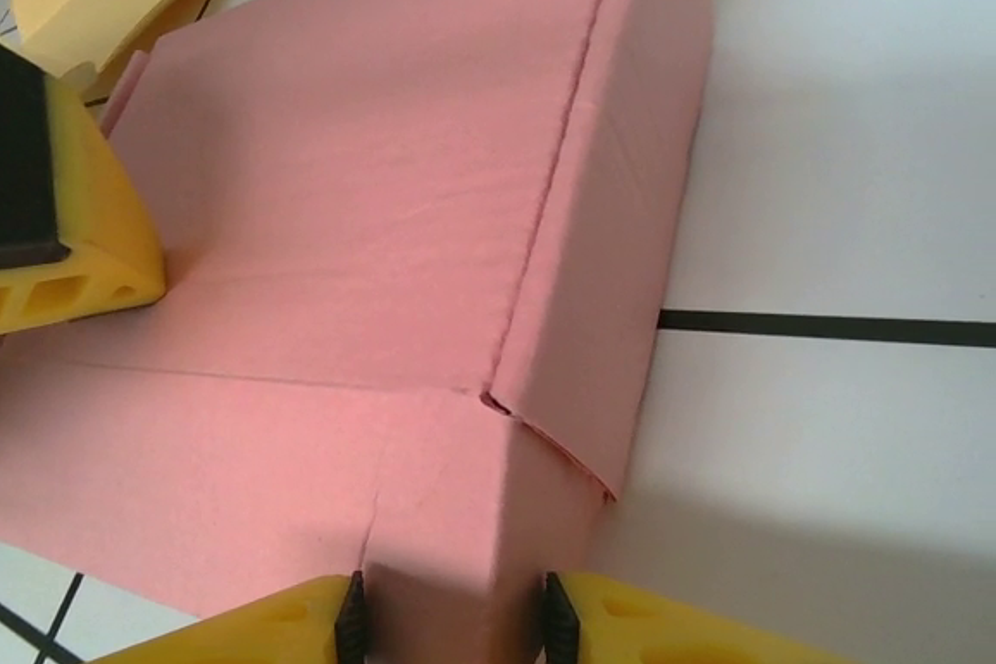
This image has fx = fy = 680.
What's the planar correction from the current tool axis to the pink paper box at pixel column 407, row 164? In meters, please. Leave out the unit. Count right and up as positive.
(-0.008, 0.051)

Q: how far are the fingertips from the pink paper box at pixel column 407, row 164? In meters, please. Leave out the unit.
0.069

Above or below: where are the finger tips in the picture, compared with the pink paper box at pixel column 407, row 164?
below

